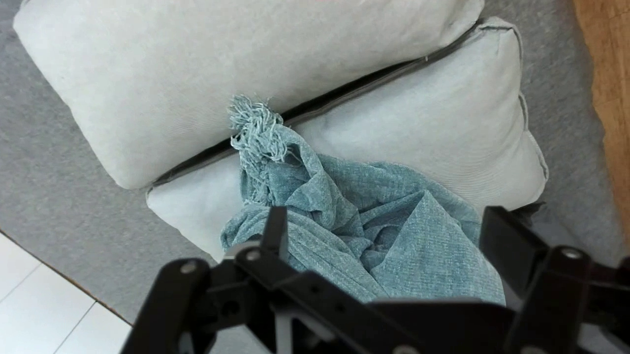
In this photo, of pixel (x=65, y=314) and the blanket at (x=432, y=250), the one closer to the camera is the blanket at (x=432, y=250).
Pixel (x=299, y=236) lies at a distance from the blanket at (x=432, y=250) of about 7.6 inches.
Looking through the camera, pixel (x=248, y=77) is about 19.8 inches away.
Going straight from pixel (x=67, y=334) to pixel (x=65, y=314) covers 4.0 inches.
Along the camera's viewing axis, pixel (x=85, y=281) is 48.3 inches out.
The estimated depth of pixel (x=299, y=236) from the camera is 17.1 inches.
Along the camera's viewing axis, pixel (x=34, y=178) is 37.9 inches out.
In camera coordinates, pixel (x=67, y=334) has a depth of 76.0 inches.
